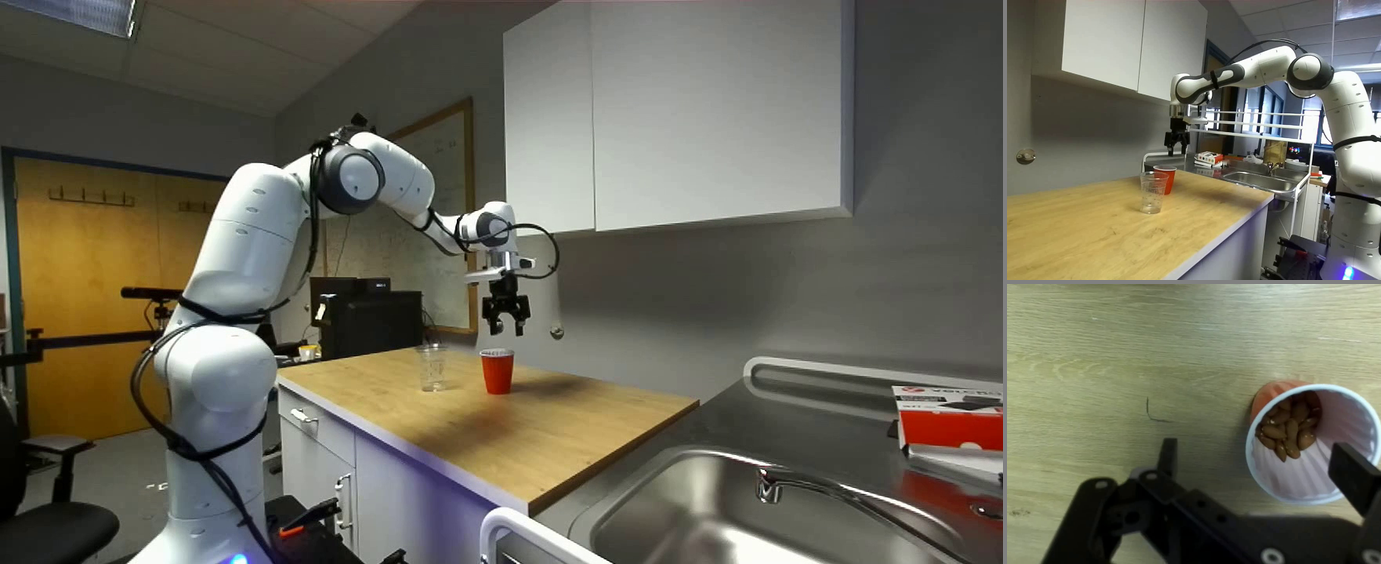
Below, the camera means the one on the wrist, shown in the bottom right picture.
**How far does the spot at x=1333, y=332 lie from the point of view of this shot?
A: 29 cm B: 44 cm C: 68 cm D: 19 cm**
A: 29 cm

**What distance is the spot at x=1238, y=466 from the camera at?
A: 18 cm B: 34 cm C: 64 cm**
B: 34 cm

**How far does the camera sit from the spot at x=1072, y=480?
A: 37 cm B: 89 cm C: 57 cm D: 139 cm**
A: 37 cm

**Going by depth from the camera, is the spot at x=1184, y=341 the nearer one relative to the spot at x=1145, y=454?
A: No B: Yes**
B: Yes

